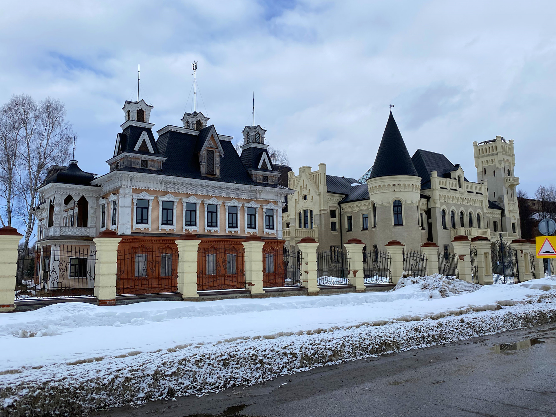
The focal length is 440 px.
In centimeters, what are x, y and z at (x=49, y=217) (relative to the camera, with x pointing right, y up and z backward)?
(-1473, -55, -2820)

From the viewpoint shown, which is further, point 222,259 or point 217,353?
point 222,259

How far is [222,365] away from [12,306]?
6.88 metres

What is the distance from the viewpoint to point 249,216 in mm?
28000

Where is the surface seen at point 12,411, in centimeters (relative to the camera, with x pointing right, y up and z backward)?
(-315, -241, -520)

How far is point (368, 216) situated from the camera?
125ft

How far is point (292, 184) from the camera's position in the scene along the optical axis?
140 feet

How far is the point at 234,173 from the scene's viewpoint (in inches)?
1121

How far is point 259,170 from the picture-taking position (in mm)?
29375

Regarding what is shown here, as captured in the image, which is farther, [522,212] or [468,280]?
[522,212]

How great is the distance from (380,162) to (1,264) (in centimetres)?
2966

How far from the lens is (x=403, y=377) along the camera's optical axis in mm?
6785

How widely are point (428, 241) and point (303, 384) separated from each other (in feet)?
114

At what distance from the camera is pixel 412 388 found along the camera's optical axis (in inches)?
243

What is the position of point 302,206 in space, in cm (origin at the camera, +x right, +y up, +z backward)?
(225, 20, -4075)

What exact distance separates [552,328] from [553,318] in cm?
149

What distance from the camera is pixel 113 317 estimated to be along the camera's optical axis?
1009 centimetres

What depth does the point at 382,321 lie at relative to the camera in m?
10.6

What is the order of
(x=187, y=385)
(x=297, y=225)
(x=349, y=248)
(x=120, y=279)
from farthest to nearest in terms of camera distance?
(x=297, y=225) → (x=120, y=279) → (x=349, y=248) → (x=187, y=385)

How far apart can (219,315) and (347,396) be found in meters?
5.75

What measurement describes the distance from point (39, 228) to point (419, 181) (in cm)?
3061

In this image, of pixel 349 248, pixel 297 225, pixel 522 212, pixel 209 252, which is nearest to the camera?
pixel 349 248

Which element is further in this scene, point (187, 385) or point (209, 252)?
point (209, 252)
